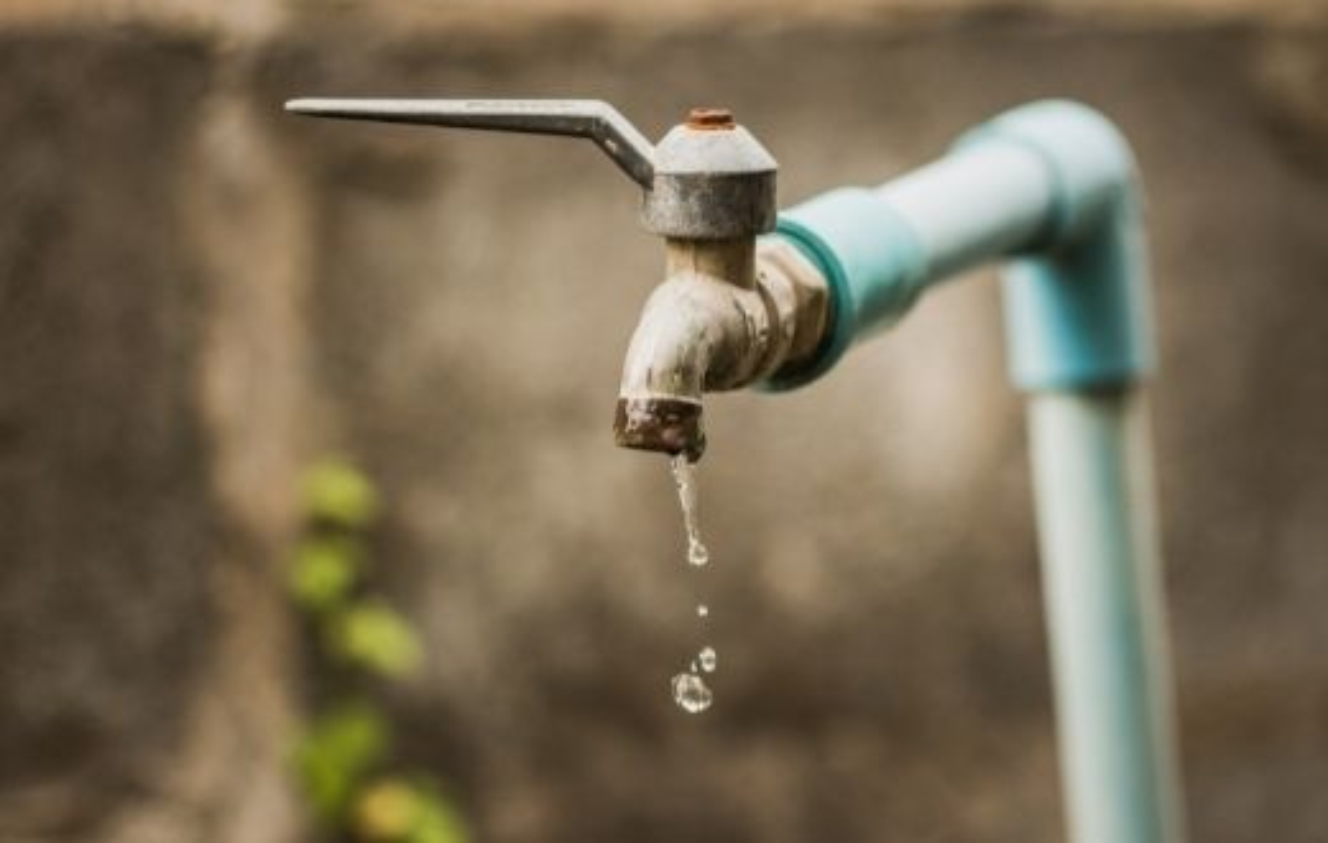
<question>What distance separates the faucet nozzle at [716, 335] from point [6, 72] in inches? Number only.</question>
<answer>20.5</answer>
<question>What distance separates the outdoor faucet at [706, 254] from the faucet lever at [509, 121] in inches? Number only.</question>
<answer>1.9</answer>
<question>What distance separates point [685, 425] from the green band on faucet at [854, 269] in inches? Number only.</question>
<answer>3.9</answer>
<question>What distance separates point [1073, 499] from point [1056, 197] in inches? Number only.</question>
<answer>3.5</answer>
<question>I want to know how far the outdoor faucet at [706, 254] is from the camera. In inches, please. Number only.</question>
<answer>29.3</answer>
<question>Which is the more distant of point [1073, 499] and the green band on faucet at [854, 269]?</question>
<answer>point [1073, 499]</answer>
